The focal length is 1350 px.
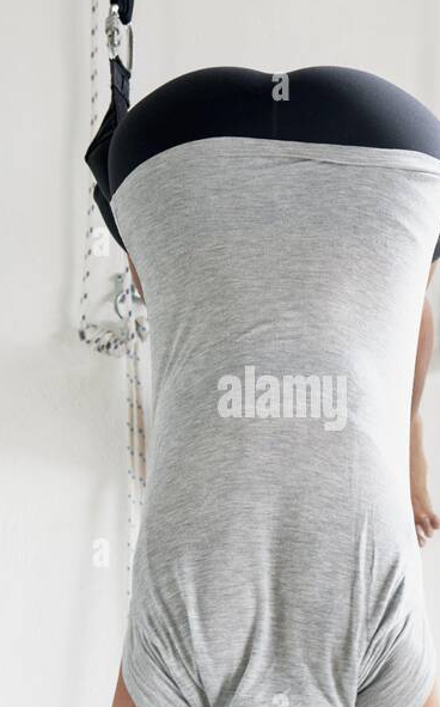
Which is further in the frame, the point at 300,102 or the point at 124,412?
the point at 124,412

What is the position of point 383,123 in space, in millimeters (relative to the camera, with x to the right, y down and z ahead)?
(170, -238, 1423)

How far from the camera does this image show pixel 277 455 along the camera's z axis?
131cm

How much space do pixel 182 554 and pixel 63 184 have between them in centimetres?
117

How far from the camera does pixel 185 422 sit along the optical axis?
1357 mm

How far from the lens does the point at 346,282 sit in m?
1.36

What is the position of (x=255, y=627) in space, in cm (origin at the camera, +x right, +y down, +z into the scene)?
(3, 26, 128)

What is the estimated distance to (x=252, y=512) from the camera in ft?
4.26

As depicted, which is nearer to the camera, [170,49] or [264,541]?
[264,541]

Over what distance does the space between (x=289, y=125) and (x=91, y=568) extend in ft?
3.70

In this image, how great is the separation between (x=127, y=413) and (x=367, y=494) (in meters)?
1.06

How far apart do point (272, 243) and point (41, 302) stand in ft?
3.42

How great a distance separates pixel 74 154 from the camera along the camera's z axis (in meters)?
2.35

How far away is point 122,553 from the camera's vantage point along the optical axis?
2321 millimetres

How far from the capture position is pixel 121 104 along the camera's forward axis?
5.41 feet

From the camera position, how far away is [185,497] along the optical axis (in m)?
1.33

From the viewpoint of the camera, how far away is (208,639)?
128 centimetres

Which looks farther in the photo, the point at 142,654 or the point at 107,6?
the point at 107,6

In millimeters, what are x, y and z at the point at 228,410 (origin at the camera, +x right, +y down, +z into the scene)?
(9, 56, 1313)

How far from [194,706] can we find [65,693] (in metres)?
1.03

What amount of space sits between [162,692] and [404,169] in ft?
1.93
